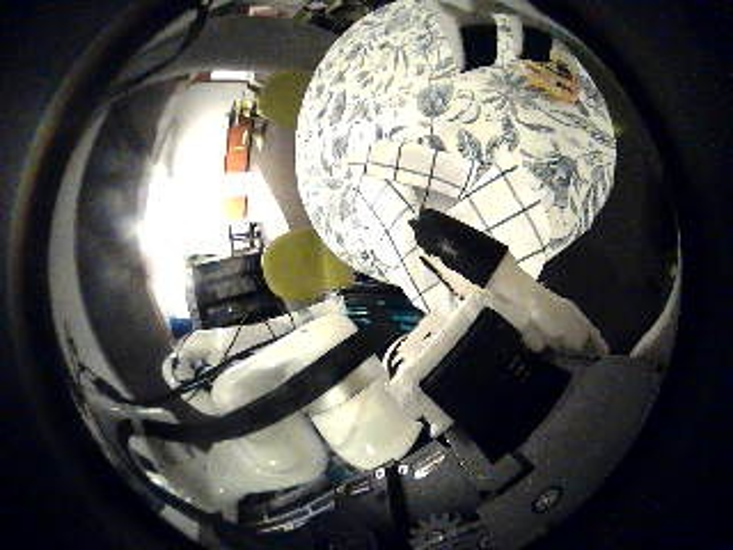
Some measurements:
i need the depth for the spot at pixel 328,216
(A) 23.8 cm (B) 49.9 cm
B
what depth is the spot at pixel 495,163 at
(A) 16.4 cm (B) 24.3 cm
A
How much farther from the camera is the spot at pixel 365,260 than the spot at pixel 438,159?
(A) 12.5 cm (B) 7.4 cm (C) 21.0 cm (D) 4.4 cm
C
